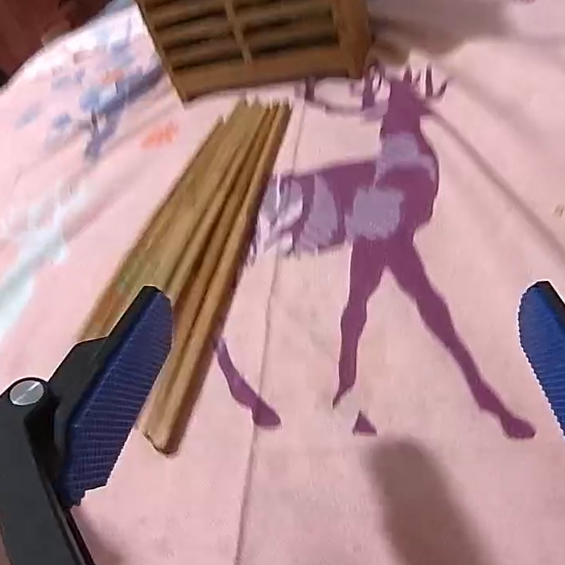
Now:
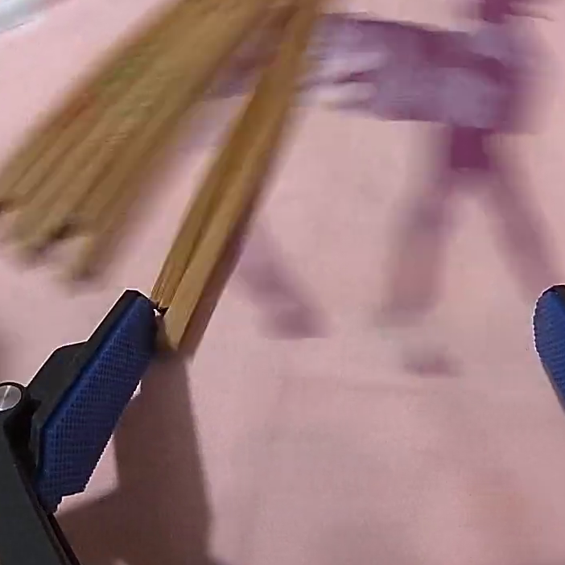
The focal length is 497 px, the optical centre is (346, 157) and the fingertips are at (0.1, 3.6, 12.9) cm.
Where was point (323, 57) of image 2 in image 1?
[260, 223]
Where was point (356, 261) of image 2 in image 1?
[297, 365]
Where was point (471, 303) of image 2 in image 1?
[396, 376]
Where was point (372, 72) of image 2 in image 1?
[297, 220]
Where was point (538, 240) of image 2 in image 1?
[447, 312]
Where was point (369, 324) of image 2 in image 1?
[314, 408]
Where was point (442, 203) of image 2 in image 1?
[360, 305]
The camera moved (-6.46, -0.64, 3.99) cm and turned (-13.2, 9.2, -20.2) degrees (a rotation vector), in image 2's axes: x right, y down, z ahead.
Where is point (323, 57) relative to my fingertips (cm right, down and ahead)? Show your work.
Same point in image 1: (260, 223)
Lens distortion: small
Corrected for the turn = (260, 223) rotated by (13.2, -9.2, 20.2) degrees = (178, 61)
Disparity in x = 178 - 323 = -145 px
Pixels from centre = 178 - 346 = -168 px
Depth = (focal length * move right - pixels from centre * move ahead) / disparity = (497 * (-6.46) - (-168) * 3.99) / (-145) = (-3210.62 - (-670.32)) / (-145) = -2540.3 / (-145) = 17.5 cm
Right of the camera = (x - centre x) * depth / focal length = (323 - 346) * 17.5 / 497 = -0.8 cm
Down from the camera = (y - centre y) * depth / focal length = (57 - 157) * 17.5 / 497 = -3.5 cm
From the fingertips = (right, down, depth) - fingertips = (-0.8, -3.5, 17.5) - (0.1, 3.6, 12.9) = (-0.9, -7.1, 4.6) cm
Between the fingers? no
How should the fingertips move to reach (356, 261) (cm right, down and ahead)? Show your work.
Same point in image 1: (297, 365)
Lens distortion: significant, but it mostly cancels in the depth
Corrected for the turn = (297, 365) rotated by (13.2, -9.2, 20.2) degrees = (173, 205)
Disparity in x = 173 - 356 = -183 px
Pixels from centre = 173 - 346 = -173 px
Depth = (focal length * move right - pixels from centre * move ahead) / disparity = (497 * (-6.46) - (-173) * 3.99) / (-183) = (-3210.62 - (-690.27)) / (-183) = -2520.35 / (-183) = 13.8 cm
Right of the camera = (x - centre x) * depth / focal length = (356 - 346) * 13.8 / 497 = 0.3 cm
Down from the camera = (y - centre y) * depth / focal length = (261 - 157) * 13.8 / 497 = 2.9 cm
From the fingertips = (right, down, depth) - fingertips = (0.3, 2.9, 13.8) - (0.1, 3.6, 12.9) = (0.2, -0.7, 0.9) cm
Between the fingers? maybe
